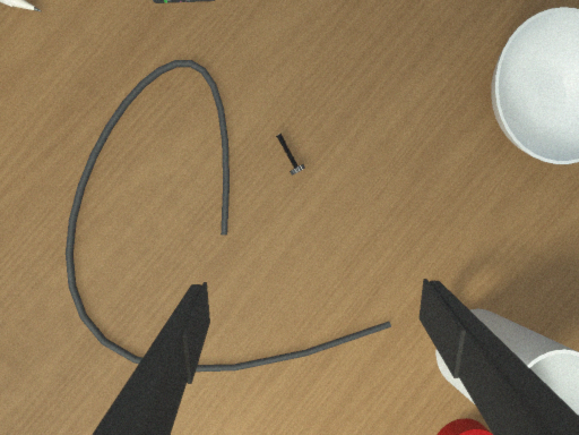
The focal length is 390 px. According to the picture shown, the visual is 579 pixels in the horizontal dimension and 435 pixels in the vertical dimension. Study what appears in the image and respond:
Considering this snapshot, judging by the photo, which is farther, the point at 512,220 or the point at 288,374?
the point at 512,220

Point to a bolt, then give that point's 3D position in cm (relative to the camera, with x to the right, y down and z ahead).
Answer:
(290,155), at (0.1, -5.5, 34.7)

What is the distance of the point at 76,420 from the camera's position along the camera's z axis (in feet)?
1.131

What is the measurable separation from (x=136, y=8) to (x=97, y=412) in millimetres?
354

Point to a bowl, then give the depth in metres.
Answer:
(541, 86), 0.385 metres

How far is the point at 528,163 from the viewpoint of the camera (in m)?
0.393

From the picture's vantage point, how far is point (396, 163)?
0.373m

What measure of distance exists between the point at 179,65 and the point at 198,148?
0.236 feet

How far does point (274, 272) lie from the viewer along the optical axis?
0.362 meters

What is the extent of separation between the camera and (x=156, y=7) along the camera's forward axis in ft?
1.090

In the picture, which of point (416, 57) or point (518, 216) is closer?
point (416, 57)

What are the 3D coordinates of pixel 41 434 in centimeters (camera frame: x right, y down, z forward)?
(-21.8, 19.0, 34.1)

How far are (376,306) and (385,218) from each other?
87 millimetres

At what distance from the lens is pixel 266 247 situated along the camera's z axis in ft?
1.180

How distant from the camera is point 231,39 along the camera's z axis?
1.125 ft

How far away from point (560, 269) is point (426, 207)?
164 millimetres

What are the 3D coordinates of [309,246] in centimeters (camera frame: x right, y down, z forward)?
(1.9, 2.7, 36.6)

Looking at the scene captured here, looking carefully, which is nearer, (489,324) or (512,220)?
(489,324)

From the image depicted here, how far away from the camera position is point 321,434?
14.95 inches
